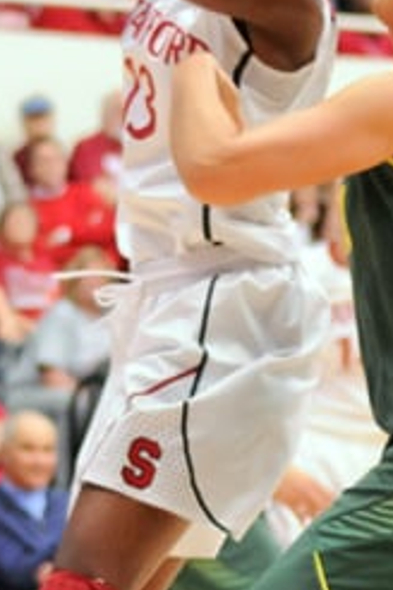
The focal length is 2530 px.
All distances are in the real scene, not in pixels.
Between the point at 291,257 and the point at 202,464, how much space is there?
45 cm

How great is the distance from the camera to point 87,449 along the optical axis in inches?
171

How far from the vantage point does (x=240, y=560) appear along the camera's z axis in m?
6.31

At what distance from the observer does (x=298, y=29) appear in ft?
14.1

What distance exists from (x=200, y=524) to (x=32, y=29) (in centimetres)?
878

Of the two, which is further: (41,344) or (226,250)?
(41,344)

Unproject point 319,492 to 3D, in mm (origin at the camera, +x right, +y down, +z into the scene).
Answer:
(319, 511, 6542)

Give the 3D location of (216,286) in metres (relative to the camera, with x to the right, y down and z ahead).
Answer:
(0.04, -0.01, 4.39)

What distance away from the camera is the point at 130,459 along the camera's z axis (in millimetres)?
4241

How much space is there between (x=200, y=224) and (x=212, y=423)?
0.36 m

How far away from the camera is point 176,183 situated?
4.43 metres

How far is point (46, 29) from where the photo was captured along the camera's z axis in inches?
514

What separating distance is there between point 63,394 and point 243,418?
530cm

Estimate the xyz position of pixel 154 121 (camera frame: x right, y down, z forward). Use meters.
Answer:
(-0.07, -0.30, 4.43)

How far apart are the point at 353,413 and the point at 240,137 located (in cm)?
349

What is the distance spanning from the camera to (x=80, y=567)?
4176 millimetres

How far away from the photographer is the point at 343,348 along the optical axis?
23.8ft

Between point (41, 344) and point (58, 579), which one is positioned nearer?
point (58, 579)

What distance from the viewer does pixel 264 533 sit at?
21.1ft

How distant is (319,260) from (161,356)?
266cm
